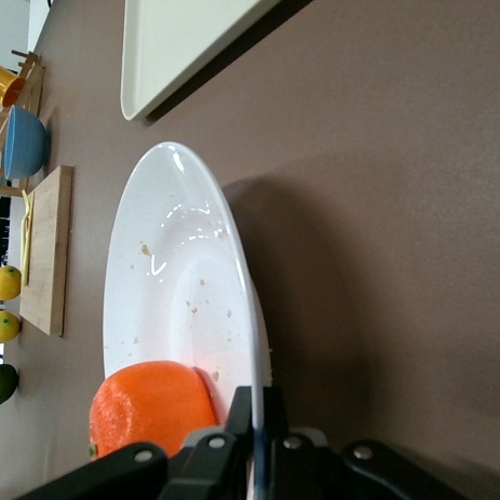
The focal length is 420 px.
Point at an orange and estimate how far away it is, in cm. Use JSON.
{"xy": [152, 402], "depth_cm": 19.3}
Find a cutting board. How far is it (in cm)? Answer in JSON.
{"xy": [42, 297], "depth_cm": 63.0}
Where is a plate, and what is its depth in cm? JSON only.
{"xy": [181, 302], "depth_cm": 25.5}
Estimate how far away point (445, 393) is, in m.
0.134
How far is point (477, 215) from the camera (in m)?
0.129
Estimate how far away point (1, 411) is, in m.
1.140
